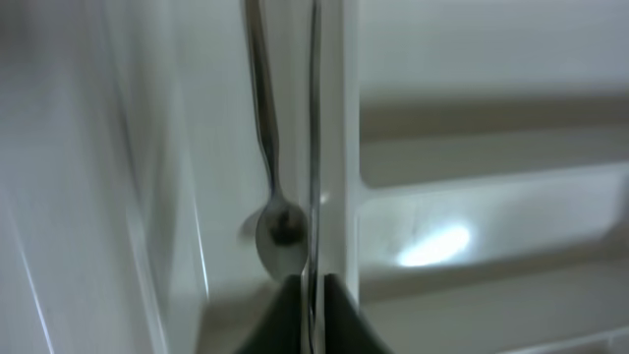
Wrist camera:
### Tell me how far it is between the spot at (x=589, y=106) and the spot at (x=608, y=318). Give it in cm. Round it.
13 centimetres

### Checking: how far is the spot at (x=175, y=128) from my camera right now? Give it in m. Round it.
0.15 metres

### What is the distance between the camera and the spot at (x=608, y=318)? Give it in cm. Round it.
19 centimetres

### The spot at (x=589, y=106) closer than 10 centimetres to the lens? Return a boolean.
false

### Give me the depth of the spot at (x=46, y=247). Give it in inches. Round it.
6 inches

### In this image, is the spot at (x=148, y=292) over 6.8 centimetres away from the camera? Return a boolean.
true

